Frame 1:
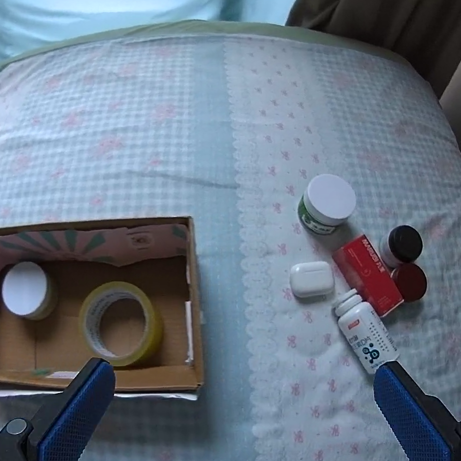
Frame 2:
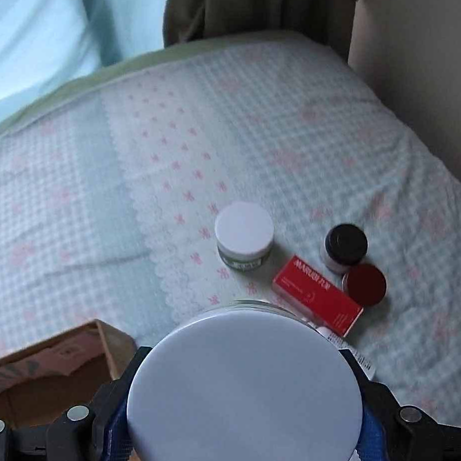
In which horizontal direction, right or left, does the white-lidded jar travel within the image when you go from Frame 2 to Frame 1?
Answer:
Right
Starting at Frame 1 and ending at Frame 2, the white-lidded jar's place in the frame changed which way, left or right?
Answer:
Left
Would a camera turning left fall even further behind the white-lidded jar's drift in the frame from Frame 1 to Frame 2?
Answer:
No
